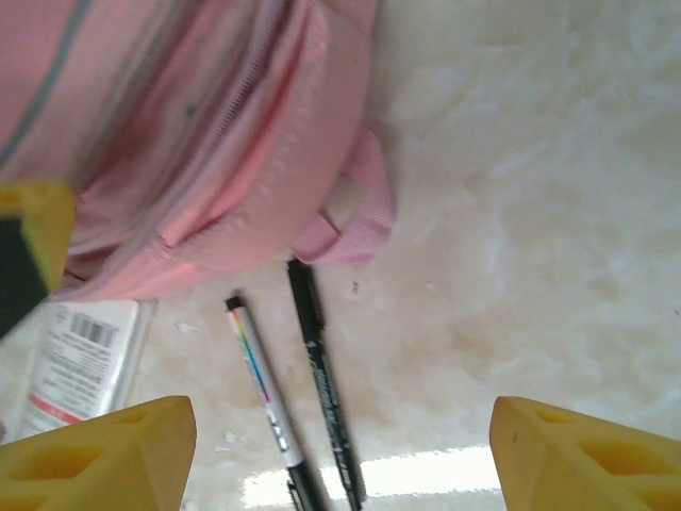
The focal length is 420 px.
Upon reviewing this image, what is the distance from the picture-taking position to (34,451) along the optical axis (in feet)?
0.22

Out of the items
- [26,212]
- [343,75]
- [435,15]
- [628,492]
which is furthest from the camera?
[435,15]

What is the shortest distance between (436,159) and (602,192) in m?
0.08

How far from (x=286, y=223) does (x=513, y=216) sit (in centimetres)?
11.2

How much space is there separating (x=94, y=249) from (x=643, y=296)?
285 mm

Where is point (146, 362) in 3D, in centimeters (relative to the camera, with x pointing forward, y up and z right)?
(27.1, -6.7, -12.7)

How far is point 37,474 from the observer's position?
65mm

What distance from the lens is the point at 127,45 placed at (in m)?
0.21

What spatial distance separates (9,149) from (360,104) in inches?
7.87

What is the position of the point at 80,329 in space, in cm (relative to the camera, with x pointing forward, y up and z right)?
(28.3, -4.7, -17.7)

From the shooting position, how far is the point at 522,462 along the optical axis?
7.9 cm

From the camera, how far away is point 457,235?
21.6 centimetres

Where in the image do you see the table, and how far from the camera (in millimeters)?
[553, 212], 202 millimeters

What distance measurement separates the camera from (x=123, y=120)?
0.21 m

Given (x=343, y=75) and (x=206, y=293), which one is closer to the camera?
(x=343, y=75)

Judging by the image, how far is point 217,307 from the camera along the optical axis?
10.07 inches

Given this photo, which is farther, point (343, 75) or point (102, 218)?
point (102, 218)

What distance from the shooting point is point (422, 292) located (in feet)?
0.72
